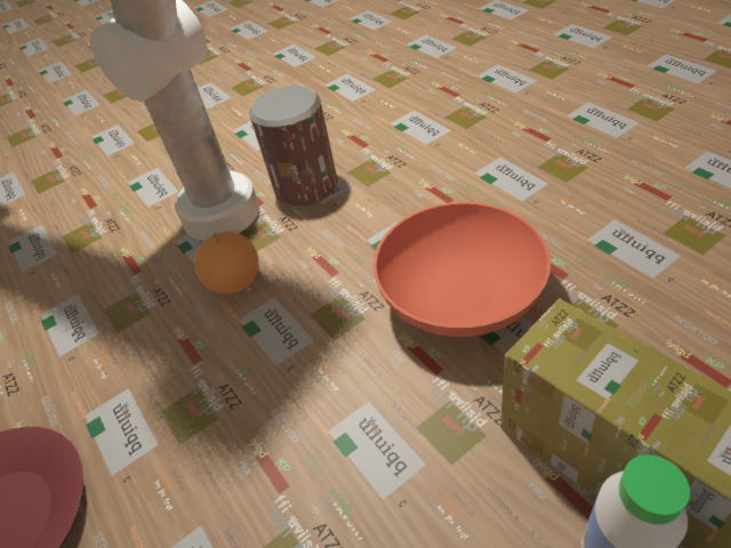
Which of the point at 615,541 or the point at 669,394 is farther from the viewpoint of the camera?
the point at 669,394

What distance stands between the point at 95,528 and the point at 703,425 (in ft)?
1.340

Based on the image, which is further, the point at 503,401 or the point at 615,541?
the point at 503,401

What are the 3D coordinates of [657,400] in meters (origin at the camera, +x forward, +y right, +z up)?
(0.327, 0.165, -0.072)

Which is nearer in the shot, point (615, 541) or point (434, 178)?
point (615, 541)

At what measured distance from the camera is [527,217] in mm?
580

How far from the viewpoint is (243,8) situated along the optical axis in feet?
3.486

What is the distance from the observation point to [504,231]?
0.530 m

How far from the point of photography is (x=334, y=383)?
478mm

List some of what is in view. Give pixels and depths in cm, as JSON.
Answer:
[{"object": "bottle", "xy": [640, 507], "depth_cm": 27.8}, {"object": "can", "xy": [295, 145], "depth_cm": 58.0}, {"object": "bowl", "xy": [462, 268], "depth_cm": 53.9}]

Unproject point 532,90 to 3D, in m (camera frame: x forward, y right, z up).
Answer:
(0.737, 0.214, 0.234)

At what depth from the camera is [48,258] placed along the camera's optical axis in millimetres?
642

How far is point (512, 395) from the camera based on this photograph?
1.269ft

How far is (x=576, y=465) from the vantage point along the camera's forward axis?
380 mm

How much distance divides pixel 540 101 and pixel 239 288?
444mm

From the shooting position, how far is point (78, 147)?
0.800 m

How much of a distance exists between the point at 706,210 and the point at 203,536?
52.4 centimetres

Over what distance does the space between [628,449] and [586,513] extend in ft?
0.267
